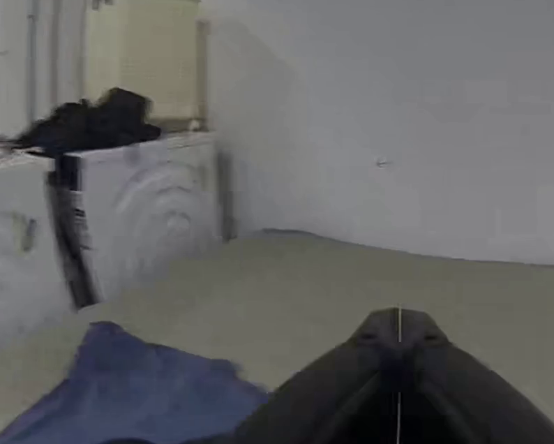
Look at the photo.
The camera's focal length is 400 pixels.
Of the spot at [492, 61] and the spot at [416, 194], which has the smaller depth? the spot at [492, 61]
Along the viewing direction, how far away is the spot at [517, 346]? 60.5cm
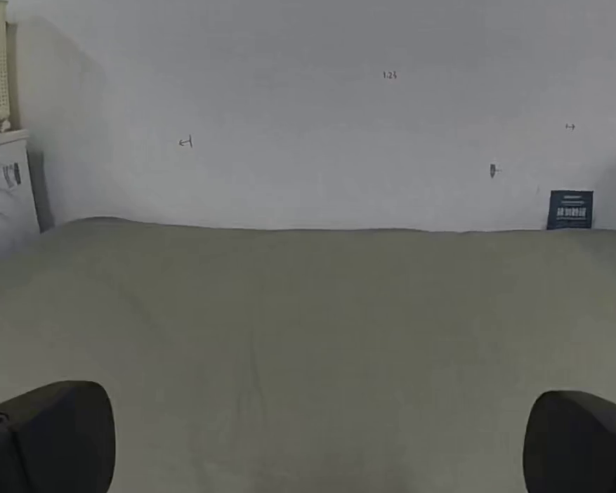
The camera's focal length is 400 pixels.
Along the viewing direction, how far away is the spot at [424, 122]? 112.2cm
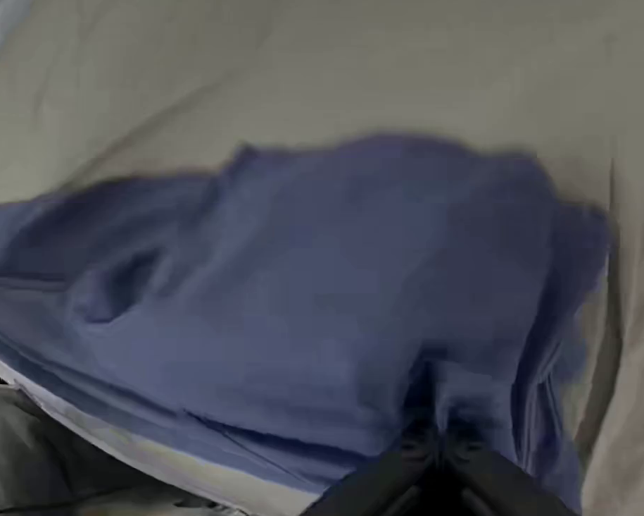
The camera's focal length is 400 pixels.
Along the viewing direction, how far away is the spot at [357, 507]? 6.9cm
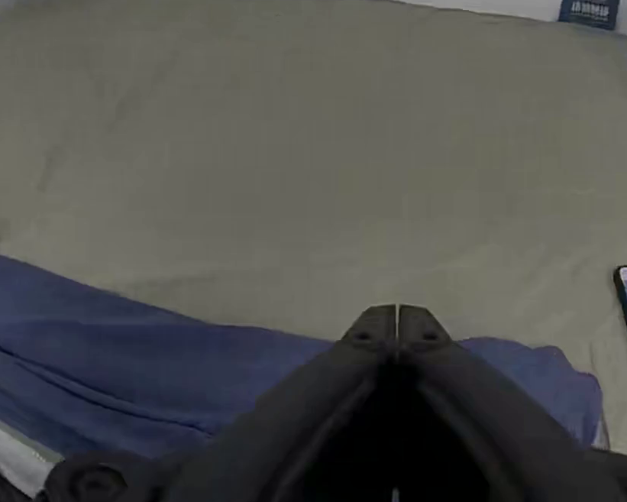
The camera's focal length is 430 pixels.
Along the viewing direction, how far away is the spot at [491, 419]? 6.8cm
